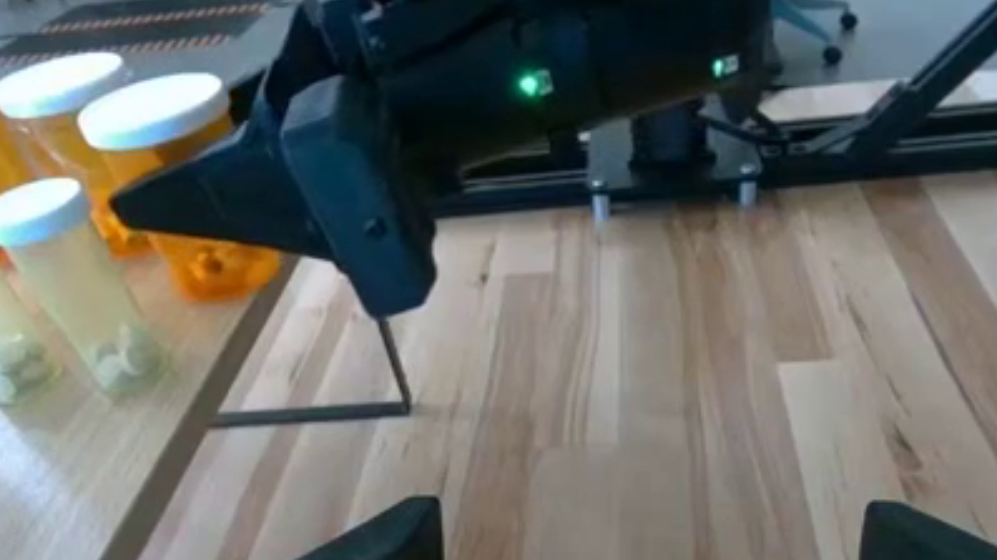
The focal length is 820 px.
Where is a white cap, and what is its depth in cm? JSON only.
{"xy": [156, 111], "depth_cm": 24.5}
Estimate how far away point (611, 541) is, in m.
0.370
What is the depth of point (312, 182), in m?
0.194
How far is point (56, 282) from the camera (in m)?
0.228
